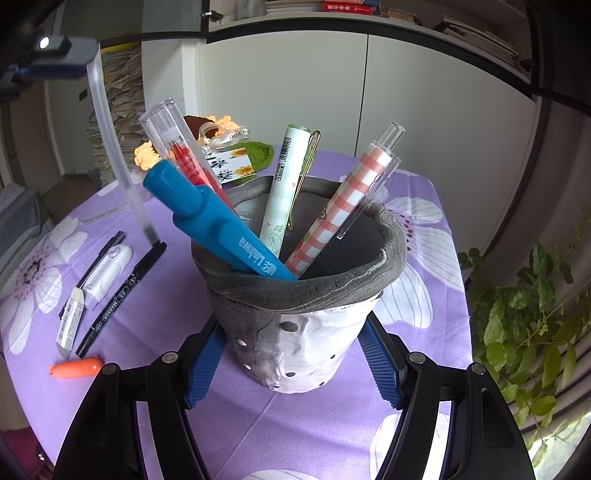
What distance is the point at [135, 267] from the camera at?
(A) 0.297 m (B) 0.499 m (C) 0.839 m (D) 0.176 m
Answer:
D
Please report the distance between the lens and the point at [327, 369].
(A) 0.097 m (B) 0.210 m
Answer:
A
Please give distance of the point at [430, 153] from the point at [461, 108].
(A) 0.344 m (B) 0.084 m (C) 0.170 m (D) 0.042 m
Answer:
C
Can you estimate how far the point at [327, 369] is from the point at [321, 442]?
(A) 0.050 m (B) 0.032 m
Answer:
A
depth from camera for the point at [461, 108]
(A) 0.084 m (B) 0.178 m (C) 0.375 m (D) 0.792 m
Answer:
C
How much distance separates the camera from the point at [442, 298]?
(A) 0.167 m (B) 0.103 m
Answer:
A
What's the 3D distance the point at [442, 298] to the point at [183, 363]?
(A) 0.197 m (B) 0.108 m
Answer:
A
